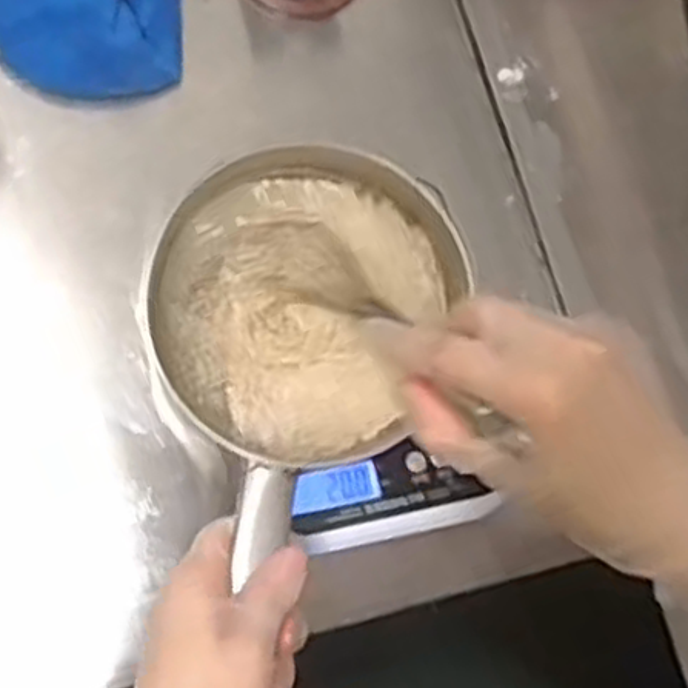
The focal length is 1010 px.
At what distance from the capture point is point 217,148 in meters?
0.64

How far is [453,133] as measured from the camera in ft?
2.16

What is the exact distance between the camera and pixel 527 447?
0.42m

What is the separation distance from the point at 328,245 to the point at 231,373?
87 millimetres

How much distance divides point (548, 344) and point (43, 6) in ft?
1.14

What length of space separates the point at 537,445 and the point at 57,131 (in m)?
0.36

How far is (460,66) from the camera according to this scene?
2.161ft

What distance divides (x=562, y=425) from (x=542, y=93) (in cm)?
32.9

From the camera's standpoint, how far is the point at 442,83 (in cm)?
66.0

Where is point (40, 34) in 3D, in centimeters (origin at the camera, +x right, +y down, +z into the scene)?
(-17.9, -18.4, 57.2)

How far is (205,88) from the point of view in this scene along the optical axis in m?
0.63

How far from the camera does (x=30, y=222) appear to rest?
61.5 cm

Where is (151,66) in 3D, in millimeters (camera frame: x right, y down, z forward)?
(-115, -167, 589)

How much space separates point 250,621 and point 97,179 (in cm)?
31.0

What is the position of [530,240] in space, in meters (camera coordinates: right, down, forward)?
(0.111, -0.065, 0.654)

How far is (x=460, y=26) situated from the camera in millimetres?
663

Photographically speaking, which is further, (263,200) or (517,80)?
(517,80)

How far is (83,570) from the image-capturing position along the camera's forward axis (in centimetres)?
60.6

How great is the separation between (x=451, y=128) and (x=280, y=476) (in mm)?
278
